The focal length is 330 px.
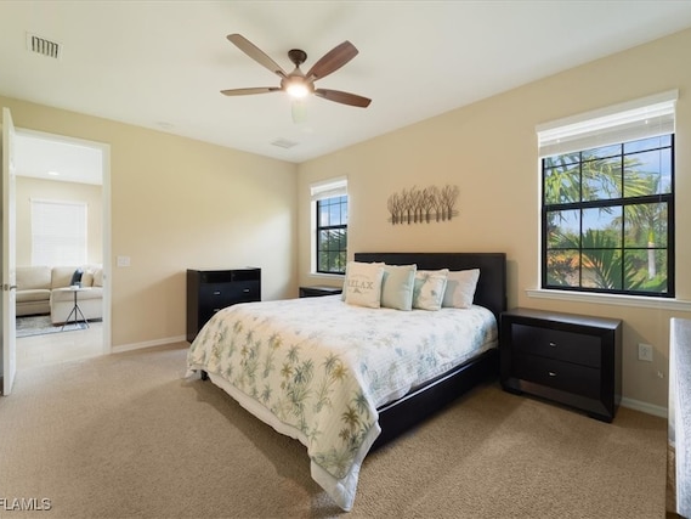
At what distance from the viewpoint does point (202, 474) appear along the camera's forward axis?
71.2 inches

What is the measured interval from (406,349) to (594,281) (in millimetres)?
1876

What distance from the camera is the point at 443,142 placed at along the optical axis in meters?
3.63

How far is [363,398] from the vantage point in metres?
1.66

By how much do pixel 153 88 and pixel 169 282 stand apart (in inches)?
91.3

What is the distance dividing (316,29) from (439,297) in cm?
231

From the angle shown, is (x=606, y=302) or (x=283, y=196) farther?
(x=283, y=196)

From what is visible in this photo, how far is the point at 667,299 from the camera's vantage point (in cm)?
229

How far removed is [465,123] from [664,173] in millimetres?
1717

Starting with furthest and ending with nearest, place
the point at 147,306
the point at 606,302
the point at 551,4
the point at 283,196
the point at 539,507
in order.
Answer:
the point at 283,196 > the point at 147,306 > the point at 606,302 > the point at 551,4 > the point at 539,507

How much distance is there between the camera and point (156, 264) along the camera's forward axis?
427cm

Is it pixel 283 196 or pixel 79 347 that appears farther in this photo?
pixel 283 196

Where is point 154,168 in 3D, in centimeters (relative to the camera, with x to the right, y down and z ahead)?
(-238, -114, 423)

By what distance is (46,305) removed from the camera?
239 inches

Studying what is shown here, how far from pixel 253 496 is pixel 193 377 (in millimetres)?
1782

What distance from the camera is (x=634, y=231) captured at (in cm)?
252

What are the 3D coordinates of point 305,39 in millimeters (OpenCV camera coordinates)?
(-285, -1592, 2406)

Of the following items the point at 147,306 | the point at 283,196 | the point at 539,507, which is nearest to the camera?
the point at 539,507

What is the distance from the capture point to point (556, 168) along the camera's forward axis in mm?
2928

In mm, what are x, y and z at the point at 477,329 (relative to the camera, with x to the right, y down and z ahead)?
(1106, 584, 2719)

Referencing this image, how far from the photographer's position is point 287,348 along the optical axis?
82.0 inches

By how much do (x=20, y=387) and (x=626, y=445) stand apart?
4.65 m

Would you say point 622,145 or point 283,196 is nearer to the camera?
point 622,145
